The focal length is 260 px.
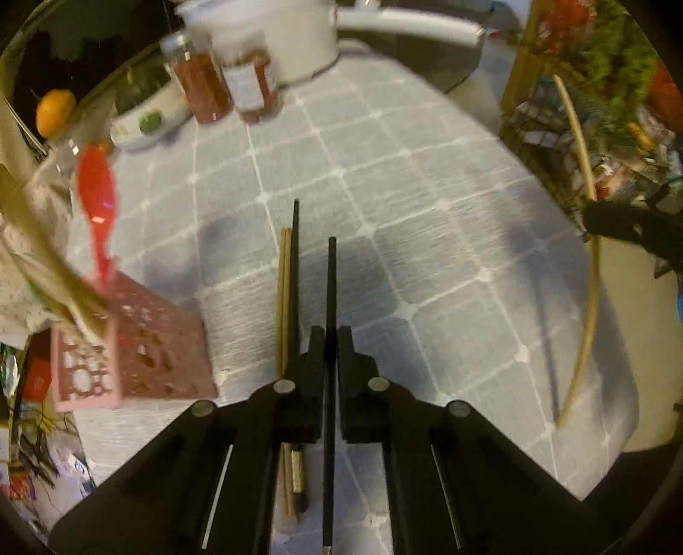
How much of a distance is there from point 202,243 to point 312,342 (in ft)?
0.546

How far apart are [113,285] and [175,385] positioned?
68 mm

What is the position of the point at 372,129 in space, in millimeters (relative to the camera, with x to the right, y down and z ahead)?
(45, -150, 253)

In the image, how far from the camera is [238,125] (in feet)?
0.929

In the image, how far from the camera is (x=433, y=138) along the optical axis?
23.9 cm

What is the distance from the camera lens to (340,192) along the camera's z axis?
0.224 m

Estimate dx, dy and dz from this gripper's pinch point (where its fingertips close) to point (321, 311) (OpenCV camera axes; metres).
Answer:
(-0.006, -0.005, 0.054)

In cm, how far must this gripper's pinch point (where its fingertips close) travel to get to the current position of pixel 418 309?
7.7

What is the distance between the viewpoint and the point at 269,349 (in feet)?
0.581

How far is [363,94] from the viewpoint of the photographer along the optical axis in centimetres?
28.2

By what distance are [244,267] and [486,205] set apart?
218mm

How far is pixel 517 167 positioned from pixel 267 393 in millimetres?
303

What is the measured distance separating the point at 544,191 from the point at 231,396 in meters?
0.349

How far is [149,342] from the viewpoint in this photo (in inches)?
4.56

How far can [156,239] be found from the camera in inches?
8.94

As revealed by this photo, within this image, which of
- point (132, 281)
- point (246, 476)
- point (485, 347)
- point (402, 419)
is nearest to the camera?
point (246, 476)

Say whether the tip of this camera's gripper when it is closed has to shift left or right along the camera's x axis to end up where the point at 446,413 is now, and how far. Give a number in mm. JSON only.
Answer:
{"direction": "right", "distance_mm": 35}

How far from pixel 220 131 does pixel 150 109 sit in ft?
0.368

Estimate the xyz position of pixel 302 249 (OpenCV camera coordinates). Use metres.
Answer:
(-0.022, -0.015, 0.205)

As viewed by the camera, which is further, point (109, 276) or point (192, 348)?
point (192, 348)

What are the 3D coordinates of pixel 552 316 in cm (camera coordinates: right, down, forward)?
(18.1, 3.8, 15.4)

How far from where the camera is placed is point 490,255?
0.184m

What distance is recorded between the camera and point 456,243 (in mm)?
192

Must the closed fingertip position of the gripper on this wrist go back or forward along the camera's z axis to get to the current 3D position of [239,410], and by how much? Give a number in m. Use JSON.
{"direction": "back", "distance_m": 0.063}

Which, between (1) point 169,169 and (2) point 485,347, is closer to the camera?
(2) point 485,347

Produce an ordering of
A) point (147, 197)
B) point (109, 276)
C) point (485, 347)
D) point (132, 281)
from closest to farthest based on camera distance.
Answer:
point (109, 276) < point (132, 281) < point (485, 347) < point (147, 197)

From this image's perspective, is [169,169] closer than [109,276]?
No
